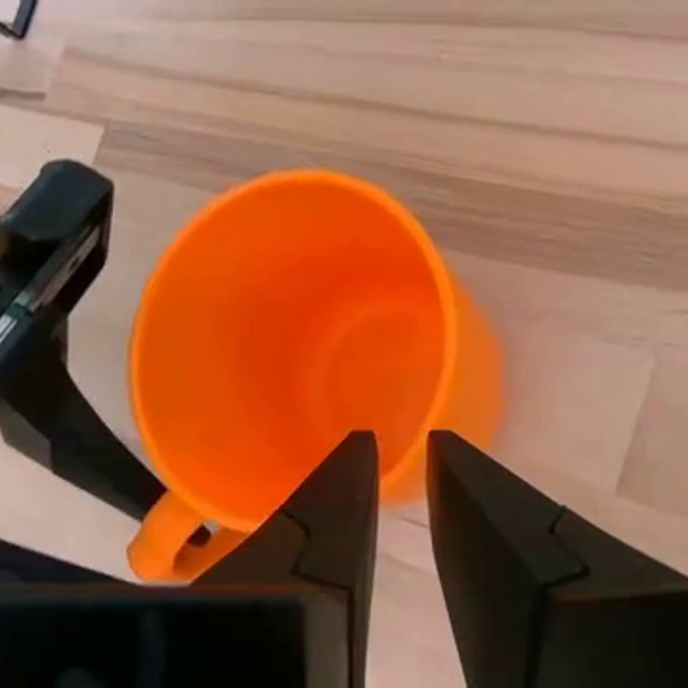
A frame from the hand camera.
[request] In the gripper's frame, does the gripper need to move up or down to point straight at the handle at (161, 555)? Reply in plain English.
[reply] In the gripper's frame, pointing straight at the handle at (161, 555) requires the gripper to move down.
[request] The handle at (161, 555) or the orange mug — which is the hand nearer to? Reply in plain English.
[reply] Given the handle at (161, 555) and the orange mug, the closer one to the gripper is the handle.
